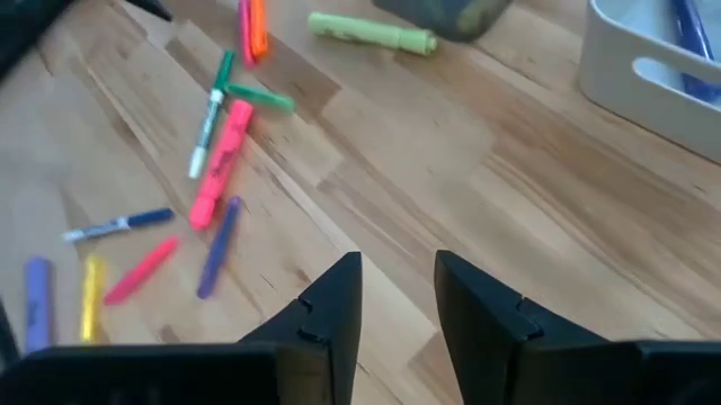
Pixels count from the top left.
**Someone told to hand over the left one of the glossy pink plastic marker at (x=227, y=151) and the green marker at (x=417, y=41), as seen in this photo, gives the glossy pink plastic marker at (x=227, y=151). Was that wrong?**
No

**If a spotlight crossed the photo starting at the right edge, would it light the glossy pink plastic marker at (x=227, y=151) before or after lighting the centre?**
After

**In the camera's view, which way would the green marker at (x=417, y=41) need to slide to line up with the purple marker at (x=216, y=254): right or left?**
Left

